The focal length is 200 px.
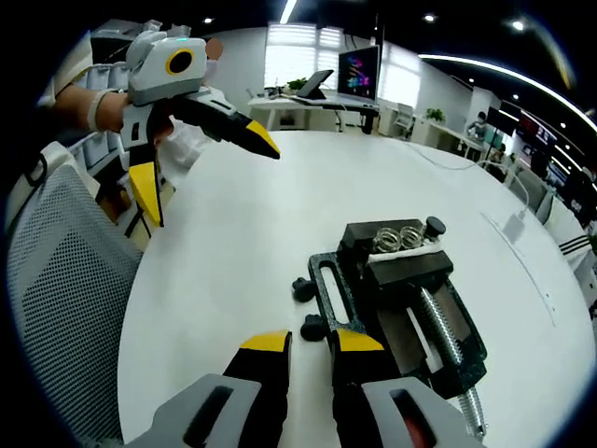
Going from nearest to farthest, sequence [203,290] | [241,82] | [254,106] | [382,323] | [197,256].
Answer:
[382,323] < [203,290] < [197,256] < [254,106] < [241,82]

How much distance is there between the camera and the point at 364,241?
14.5 centimetres

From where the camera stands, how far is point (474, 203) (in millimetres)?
323

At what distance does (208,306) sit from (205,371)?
54 mm

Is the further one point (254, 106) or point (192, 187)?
point (254, 106)

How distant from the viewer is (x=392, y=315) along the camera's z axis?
116mm

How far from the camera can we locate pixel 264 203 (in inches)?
9.68

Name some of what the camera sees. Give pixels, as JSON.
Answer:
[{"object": "grey mesh chair", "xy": [65, 271]}]

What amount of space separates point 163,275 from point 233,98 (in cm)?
419.7

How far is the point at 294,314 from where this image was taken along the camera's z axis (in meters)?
0.14

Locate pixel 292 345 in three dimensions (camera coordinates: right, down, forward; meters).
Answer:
(-0.010, 0.076, 0.123)

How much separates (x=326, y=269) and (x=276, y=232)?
0.223ft

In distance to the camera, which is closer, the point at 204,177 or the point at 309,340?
the point at 309,340

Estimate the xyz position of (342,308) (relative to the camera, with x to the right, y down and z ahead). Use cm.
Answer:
(2.8, 5.7, 14.7)

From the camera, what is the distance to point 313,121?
2528 millimetres

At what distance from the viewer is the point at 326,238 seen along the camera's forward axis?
0.20 meters

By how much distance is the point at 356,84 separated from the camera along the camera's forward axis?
60.9 centimetres

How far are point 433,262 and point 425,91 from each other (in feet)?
16.81
